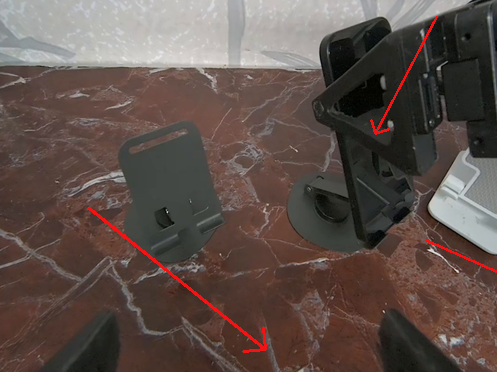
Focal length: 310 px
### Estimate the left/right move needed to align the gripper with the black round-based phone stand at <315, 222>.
Right by 2.4 inches

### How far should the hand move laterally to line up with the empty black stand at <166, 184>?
Left by 2.4 inches

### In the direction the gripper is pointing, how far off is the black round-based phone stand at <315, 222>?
About 6.4 inches

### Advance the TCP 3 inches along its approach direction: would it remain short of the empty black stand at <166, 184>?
Yep

